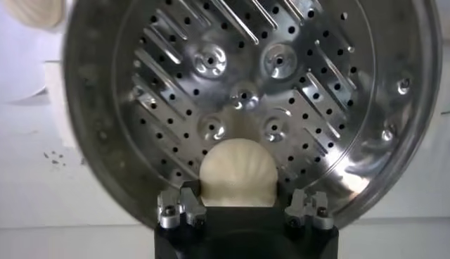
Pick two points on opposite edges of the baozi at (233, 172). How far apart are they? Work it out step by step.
Actual span ~ 7.6 cm
Edge pixels: (200, 172), (277, 172)
Apparent span = 277 - 200 = 77 px
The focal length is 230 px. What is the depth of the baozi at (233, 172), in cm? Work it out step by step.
Distance from the camera = focal length * actual span / apparent span = 230 * 7.6 / 77 = 22.7 cm
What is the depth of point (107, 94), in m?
0.228
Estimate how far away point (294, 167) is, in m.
0.280
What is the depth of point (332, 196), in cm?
23.6
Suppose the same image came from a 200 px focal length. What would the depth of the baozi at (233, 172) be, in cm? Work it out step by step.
Distance from the camera = focal length * actual span / apparent span = 200 * 7.6 / 77 = 19.7 cm
